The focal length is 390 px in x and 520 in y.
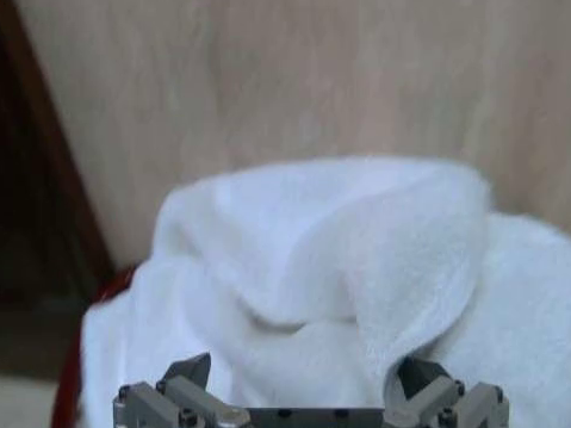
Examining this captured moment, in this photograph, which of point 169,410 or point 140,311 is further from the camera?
point 140,311

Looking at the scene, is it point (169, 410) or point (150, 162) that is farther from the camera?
point (150, 162)

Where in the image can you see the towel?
(376, 268)

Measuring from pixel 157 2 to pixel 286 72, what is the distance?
9.6cm

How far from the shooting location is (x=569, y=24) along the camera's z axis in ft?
0.756

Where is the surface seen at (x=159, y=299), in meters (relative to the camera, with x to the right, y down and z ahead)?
(-0.093, 0.047, 0.280)

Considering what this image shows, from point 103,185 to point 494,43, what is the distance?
1.081 ft

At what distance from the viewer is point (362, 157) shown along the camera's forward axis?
29.6cm

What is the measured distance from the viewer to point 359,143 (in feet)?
0.954

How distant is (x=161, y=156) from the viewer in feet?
1.094

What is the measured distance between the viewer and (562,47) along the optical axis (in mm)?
237

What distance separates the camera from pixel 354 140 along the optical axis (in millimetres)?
290

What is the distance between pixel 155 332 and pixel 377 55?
212 millimetres

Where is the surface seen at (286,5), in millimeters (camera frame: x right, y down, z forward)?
(1, -102, 255)

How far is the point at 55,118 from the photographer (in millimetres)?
327

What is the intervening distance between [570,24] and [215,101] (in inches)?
9.20

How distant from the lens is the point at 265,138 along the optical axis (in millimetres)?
305

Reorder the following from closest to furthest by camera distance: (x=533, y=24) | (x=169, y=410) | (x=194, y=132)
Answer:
(x=169, y=410) < (x=533, y=24) < (x=194, y=132)
